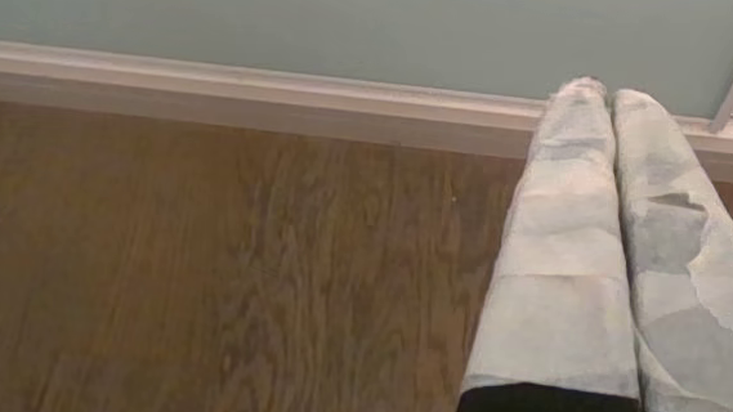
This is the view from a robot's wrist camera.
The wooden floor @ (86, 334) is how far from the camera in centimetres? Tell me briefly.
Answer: Roughly 73.6 centimeters.
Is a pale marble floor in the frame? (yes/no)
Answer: no
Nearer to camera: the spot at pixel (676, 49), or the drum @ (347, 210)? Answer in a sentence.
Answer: I can't find the drum in this picture.
